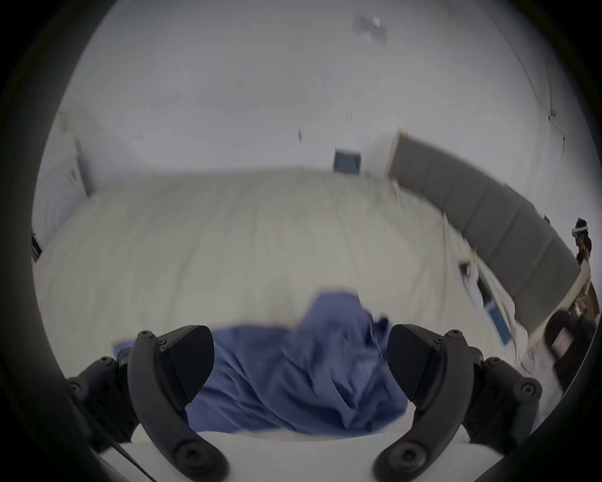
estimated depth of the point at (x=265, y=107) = 74.7 cm
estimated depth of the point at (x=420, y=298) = 37.1 cm
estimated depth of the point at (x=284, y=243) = 49.9 cm
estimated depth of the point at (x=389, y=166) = 105.3 cm
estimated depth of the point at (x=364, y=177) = 107.4 cm
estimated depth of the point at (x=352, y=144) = 94.1 cm
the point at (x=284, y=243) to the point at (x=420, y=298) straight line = 39.9 cm
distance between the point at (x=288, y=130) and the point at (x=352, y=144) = 39.4 cm
